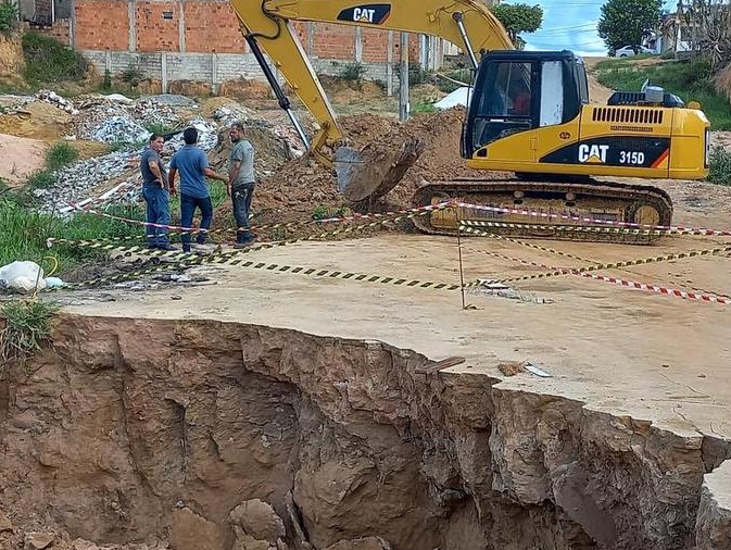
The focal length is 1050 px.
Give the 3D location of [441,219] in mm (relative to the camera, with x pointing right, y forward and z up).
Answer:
(983, 13445, 717)

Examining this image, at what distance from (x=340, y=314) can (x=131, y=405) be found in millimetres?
1721

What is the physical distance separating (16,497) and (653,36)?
5496cm

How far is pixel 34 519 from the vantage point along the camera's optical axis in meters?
8.12

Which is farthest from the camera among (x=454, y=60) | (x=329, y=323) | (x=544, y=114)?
(x=454, y=60)

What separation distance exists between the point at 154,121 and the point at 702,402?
2196 centimetres

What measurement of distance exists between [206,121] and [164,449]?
1910 cm

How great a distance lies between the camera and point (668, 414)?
583cm

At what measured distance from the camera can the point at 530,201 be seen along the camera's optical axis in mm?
13205

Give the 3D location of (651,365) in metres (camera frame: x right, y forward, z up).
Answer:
(1.93, 6.92, -0.61)

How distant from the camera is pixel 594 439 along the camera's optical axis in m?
5.85

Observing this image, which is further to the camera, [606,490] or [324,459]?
[324,459]

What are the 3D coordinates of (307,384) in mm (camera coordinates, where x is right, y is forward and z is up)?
(-406, 7498, -780)

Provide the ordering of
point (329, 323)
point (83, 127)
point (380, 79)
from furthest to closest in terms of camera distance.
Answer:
point (380, 79)
point (83, 127)
point (329, 323)

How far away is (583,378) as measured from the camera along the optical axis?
651 centimetres

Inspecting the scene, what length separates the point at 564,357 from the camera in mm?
7067

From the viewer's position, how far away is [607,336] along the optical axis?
25.5ft

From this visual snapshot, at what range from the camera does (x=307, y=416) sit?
25.1ft

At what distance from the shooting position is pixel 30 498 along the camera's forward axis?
26.9 ft

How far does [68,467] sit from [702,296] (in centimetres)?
559

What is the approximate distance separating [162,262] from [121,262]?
43cm

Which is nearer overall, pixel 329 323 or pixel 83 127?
pixel 329 323

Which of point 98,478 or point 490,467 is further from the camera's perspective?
point 98,478
